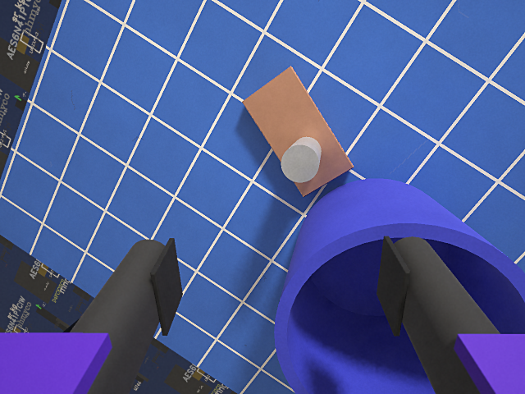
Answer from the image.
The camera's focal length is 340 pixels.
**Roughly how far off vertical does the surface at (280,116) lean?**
90 degrees

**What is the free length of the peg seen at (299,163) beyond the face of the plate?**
0.04 metres

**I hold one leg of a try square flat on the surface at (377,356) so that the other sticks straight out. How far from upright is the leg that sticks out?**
89 degrees

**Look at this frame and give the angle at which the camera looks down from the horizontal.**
72 degrees

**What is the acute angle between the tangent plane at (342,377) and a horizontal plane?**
89 degrees

